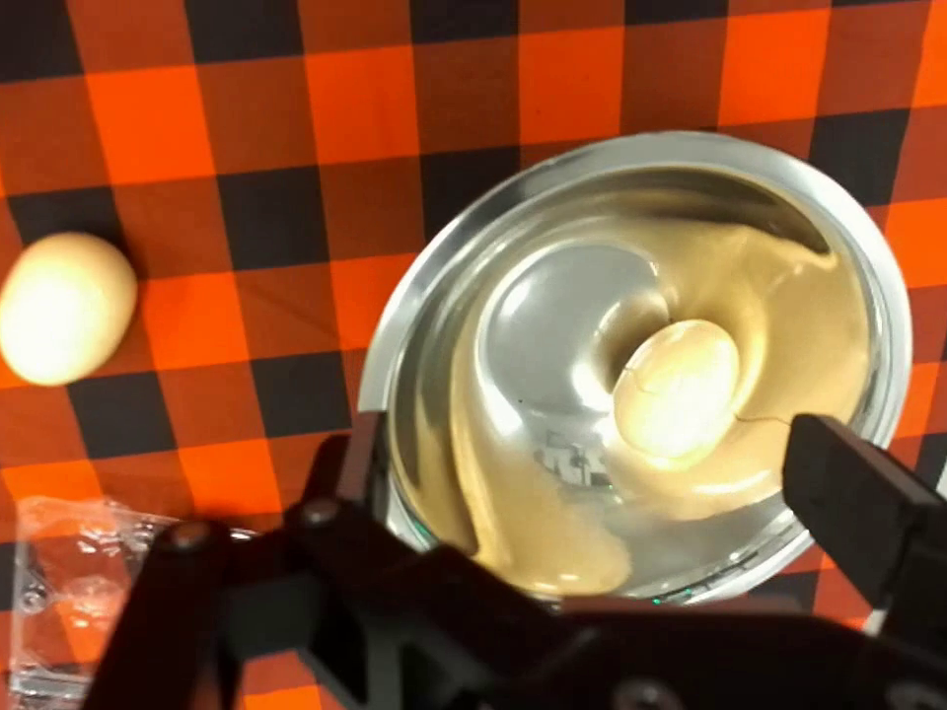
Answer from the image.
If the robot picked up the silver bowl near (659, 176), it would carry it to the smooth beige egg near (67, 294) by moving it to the left in the frame.
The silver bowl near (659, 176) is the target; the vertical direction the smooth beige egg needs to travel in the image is up.
